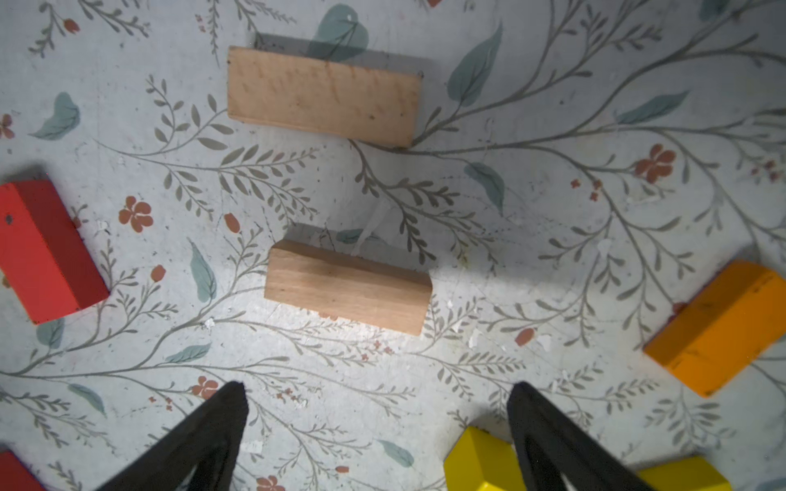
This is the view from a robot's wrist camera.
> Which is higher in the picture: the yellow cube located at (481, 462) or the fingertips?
the fingertips
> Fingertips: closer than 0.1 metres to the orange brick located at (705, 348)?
no
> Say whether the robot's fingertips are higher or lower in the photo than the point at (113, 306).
lower
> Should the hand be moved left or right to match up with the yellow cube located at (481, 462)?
right
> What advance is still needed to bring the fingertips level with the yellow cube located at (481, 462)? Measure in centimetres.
1.4 centimetres
